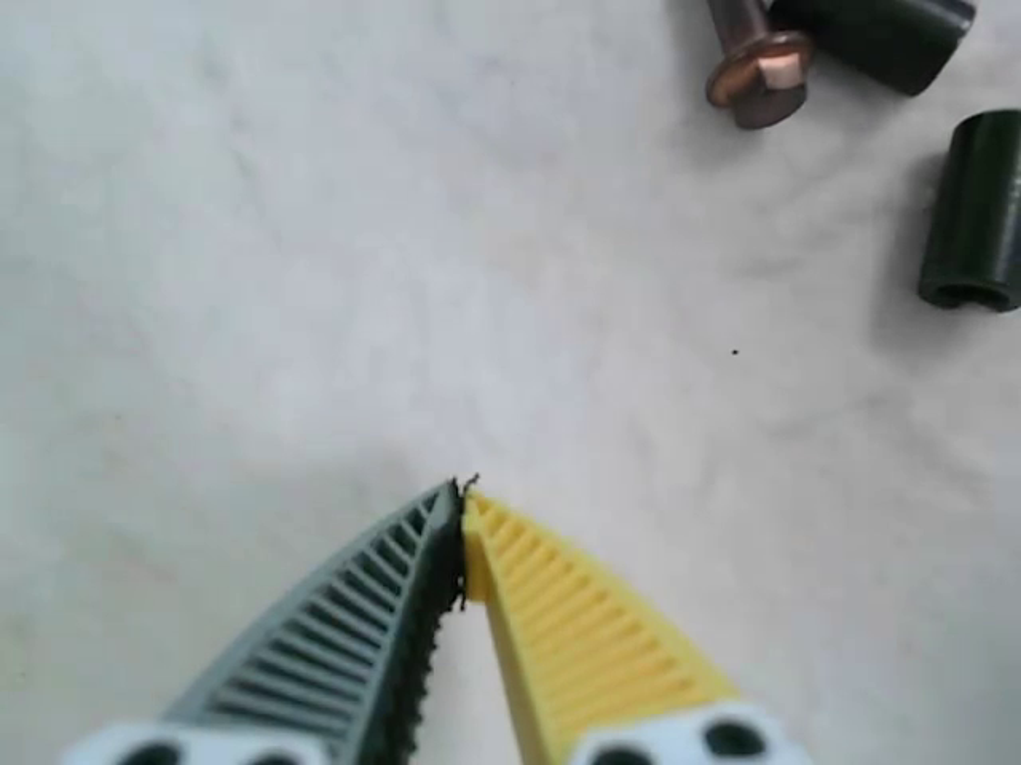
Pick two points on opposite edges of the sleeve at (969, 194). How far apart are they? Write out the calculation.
Actual size ≈ 3.5 cm
Endpoints: (969, 118), (969, 303)
Size in the image = 303 − 118 = 185 px
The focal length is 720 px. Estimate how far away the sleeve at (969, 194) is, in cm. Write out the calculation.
Distance = focal length × actual size / size in the image = 720 × 3.5 / 185 = 13.6 cm
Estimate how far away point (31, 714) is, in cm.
13.7
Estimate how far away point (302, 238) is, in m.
0.149
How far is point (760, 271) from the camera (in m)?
0.145
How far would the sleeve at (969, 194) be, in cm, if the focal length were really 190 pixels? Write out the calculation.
Distance = focal length × actual size / size in the image = 190 × 3.5 / 185 = 3.6 cm
